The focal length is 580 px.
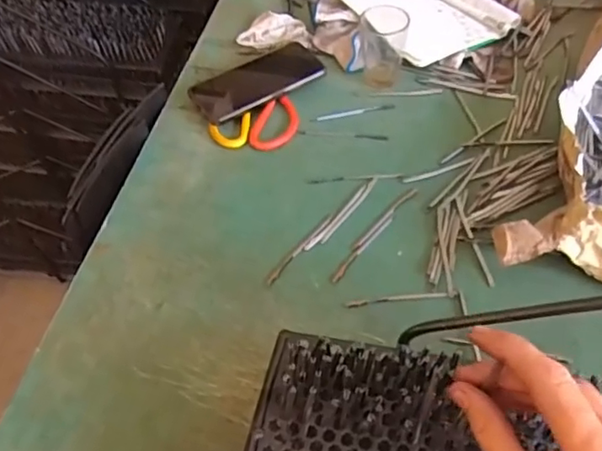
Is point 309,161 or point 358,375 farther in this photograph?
point 309,161

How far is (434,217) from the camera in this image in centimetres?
59.2

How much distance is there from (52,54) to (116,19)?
0.14 metres

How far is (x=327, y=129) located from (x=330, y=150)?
1.55 inches

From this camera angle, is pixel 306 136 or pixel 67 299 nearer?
pixel 67 299

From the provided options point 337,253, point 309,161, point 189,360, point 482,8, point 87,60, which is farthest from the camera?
point 87,60

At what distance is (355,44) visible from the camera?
0.73m

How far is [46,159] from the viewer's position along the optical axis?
1298 millimetres

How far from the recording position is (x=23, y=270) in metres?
1.33

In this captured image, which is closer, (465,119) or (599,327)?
(599,327)

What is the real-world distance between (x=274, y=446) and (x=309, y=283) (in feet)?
0.66

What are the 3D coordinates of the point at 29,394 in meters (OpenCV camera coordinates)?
(-0.234, 0.145, 0.499)

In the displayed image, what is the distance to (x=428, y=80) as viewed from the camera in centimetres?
72.8

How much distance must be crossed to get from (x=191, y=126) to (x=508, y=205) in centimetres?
37.6

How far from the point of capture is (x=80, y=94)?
3.678 ft

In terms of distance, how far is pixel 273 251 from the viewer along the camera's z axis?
574mm

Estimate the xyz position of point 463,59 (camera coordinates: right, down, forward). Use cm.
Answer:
(20.5, -21.0, 73.3)

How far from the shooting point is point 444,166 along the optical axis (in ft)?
2.09

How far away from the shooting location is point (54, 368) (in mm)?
509

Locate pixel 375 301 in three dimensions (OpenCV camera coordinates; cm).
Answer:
(6.8, 7.0, 53.6)

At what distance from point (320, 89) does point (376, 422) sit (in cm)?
46.6

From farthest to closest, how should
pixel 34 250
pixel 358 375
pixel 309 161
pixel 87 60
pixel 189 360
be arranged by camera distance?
1. pixel 34 250
2. pixel 87 60
3. pixel 309 161
4. pixel 189 360
5. pixel 358 375

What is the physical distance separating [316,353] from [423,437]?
0.08 m
